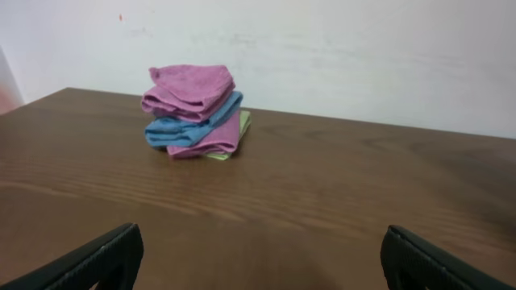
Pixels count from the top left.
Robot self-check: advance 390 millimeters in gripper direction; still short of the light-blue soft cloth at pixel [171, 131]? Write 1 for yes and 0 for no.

0

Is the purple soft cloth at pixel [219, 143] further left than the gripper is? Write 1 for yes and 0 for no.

1

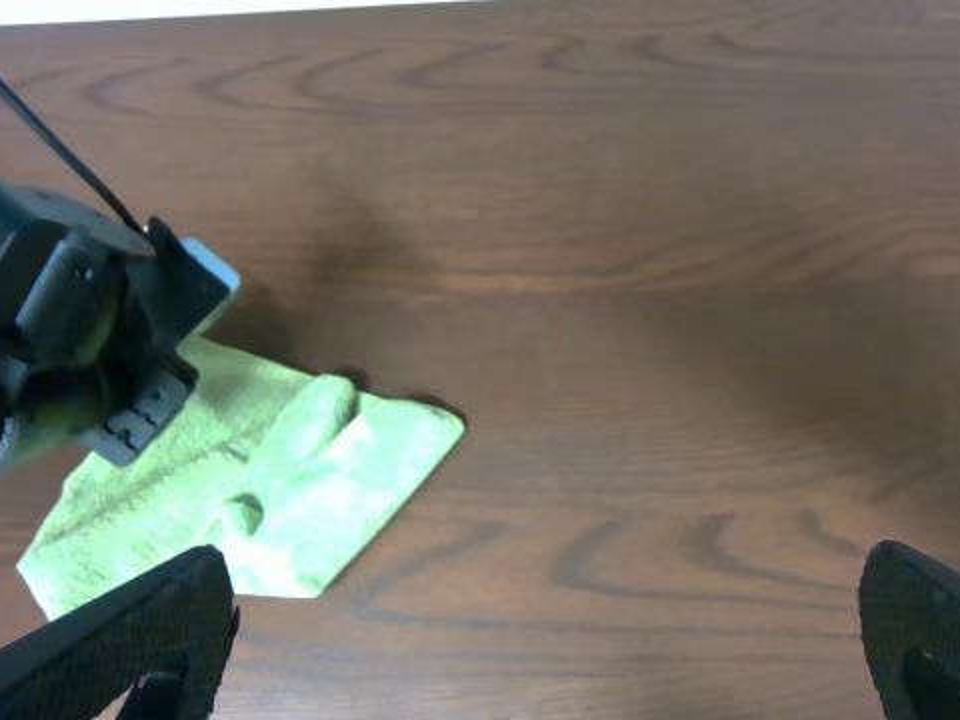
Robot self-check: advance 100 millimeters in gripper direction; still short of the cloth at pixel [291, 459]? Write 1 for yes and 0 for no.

1

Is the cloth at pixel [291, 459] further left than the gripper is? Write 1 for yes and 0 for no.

1

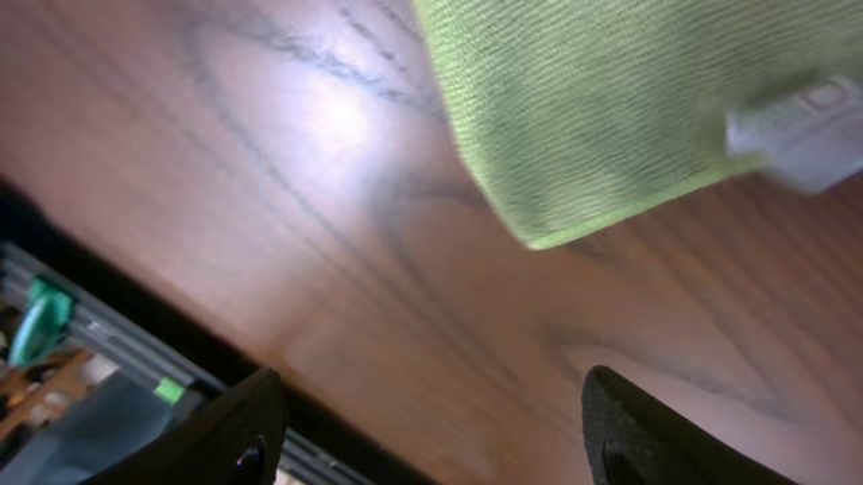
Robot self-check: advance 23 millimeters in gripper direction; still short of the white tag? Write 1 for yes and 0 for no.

1

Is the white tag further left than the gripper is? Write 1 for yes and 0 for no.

0

